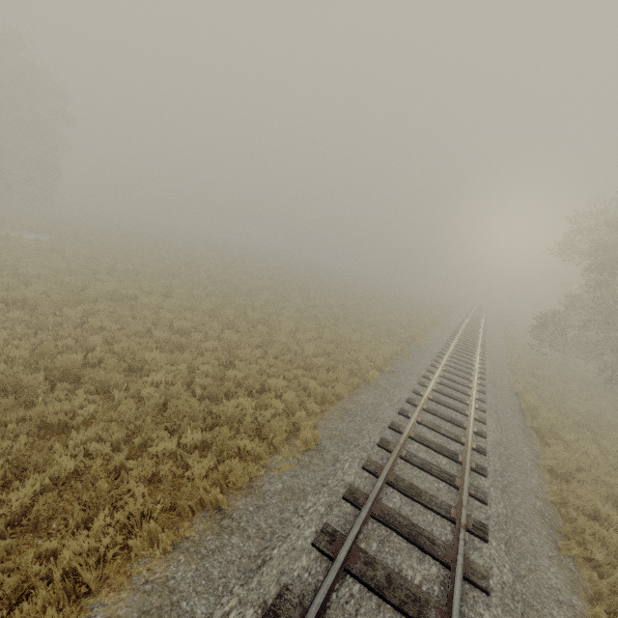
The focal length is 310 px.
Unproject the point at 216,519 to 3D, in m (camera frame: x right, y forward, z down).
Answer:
(-1.51, 5.05, 3.43)

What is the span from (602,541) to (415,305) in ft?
106

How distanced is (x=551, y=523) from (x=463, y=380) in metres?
7.59

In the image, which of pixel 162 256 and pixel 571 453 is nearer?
pixel 571 453

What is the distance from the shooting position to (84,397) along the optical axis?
7.19m

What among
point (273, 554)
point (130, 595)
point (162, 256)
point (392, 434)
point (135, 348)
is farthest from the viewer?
point (162, 256)

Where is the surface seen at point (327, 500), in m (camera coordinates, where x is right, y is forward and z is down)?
(0.34, 5.64, 3.50)

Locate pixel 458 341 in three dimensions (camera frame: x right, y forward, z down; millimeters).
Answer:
(10773, 22312, 2336)

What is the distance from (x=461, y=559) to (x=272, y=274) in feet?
104

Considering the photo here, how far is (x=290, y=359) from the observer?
1315 centimetres

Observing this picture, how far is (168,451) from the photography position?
21.6 feet

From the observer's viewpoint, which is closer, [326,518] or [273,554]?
[273,554]

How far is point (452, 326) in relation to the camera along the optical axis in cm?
2866

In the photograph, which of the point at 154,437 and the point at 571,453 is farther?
the point at 571,453

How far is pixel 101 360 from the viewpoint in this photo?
30.4ft

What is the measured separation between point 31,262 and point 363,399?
19149mm

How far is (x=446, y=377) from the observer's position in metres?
13.9

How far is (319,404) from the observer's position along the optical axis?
395 inches

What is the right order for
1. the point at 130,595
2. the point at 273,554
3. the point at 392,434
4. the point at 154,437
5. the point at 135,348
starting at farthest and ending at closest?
the point at 135,348, the point at 392,434, the point at 154,437, the point at 273,554, the point at 130,595

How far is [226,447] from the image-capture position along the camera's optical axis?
22.8 ft

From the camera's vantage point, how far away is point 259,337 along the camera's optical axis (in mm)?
13773
